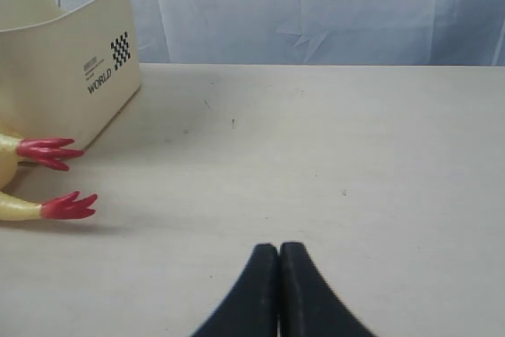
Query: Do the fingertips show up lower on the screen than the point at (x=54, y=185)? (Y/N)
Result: Y
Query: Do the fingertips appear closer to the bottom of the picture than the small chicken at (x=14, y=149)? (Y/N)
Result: Y
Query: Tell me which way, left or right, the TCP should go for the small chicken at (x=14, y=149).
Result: left
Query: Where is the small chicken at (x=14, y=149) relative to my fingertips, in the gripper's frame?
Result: left by 20.8 cm; down by 4.3 cm; forward by 23.2 cm
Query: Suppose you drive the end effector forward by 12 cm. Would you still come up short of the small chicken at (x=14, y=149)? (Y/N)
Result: Y
